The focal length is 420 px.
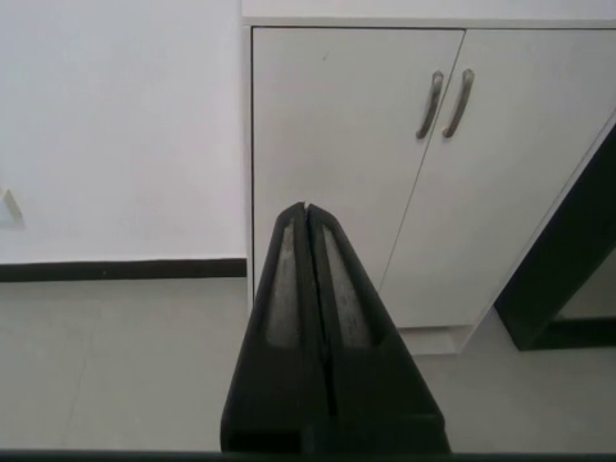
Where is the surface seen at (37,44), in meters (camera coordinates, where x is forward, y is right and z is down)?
(0.721, -0.488, -0.338)

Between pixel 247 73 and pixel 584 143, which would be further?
pixel 584 143

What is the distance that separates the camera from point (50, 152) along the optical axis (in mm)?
867

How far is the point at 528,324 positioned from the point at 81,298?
1165 mm

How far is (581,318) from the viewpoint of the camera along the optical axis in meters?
1.07

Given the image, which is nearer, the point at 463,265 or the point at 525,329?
the point at 463,265

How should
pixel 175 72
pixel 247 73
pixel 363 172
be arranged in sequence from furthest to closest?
pixel 175 72 > pixel 363 172 > pixel 247 73

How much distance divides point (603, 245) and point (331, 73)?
0.68 meters

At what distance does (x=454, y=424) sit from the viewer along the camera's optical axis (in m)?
0.99

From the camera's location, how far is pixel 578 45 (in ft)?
1.83

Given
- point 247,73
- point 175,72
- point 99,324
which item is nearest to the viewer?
point 247,73

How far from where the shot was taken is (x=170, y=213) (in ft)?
3.35

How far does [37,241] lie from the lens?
103.6cm

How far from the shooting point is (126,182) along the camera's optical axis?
3.103ft

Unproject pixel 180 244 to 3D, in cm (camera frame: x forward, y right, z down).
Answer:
(110.0, -34.2, 3.5)

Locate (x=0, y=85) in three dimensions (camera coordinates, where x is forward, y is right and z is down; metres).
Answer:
(0.760, -0.590, -0.281)

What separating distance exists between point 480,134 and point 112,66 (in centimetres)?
65.2

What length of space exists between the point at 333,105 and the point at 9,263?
3.372ft

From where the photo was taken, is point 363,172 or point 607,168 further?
point 607,168

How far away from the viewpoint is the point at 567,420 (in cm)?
103.0

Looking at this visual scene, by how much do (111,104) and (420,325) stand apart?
0.82 m

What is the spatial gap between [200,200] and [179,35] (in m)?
0.39

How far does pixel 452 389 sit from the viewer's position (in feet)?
3.44
